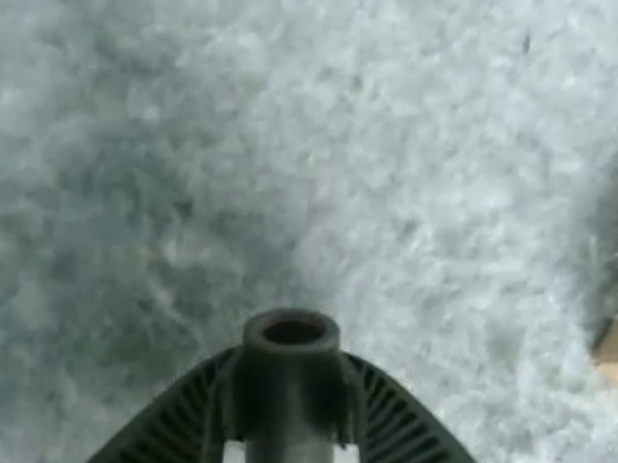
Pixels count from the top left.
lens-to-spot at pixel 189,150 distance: 0.160 metres.
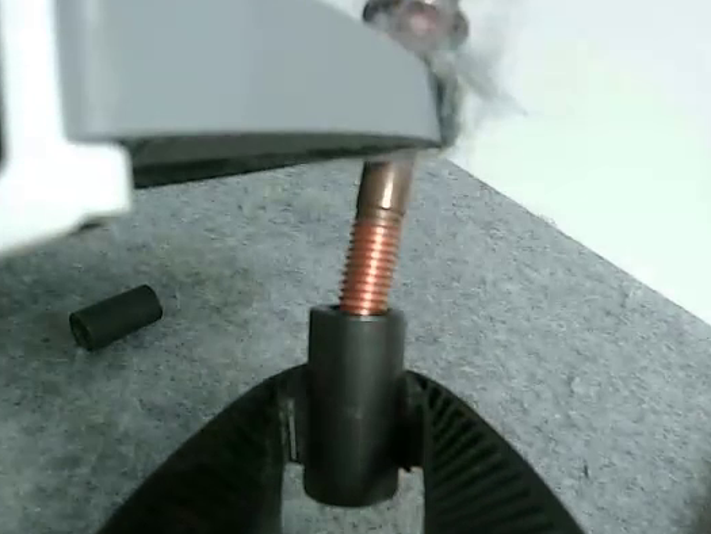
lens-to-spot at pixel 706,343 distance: 0.395 metres.
